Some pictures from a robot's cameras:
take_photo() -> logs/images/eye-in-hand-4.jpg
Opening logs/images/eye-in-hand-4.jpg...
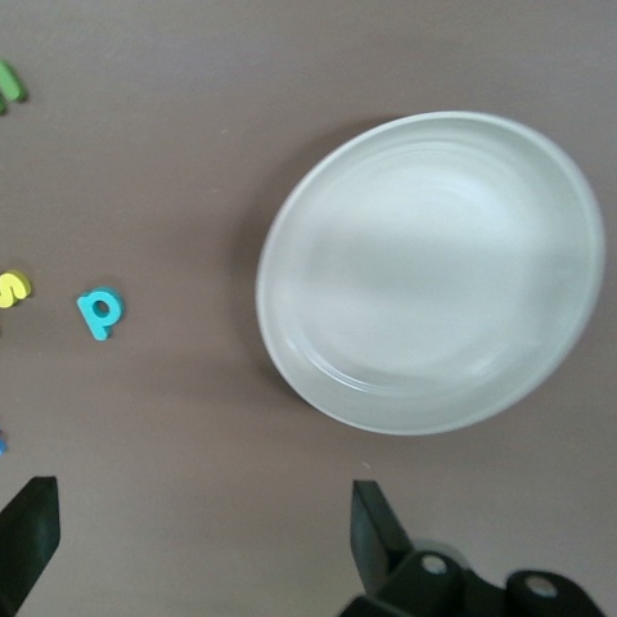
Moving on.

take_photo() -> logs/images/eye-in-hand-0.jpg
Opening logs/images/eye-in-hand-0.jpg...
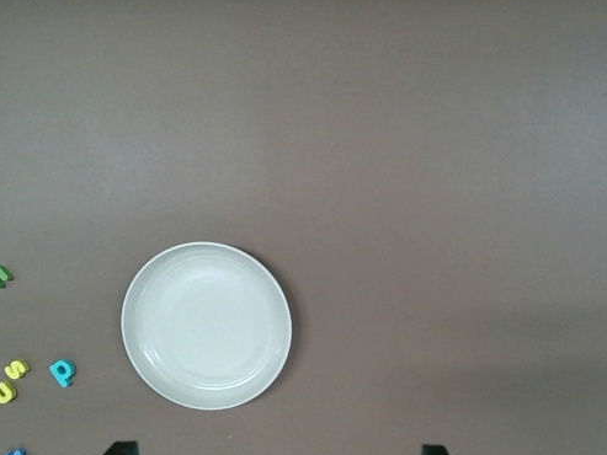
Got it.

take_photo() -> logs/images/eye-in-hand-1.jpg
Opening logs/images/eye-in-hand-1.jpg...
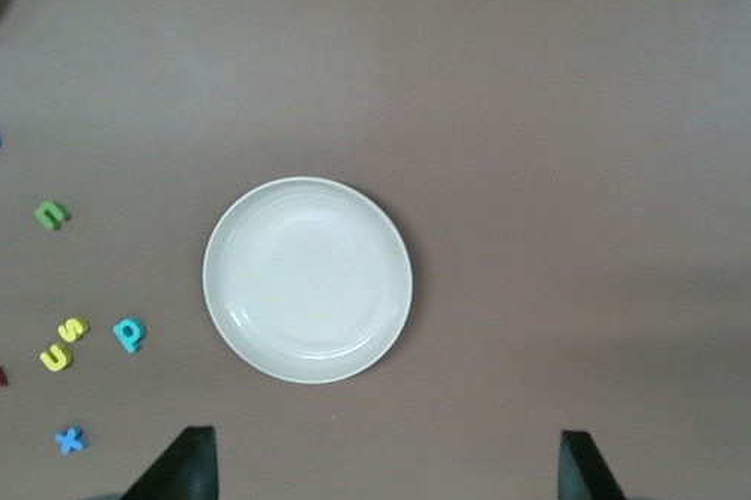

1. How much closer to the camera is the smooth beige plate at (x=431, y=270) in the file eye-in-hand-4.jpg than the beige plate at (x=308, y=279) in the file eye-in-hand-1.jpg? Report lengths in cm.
25.7 cm
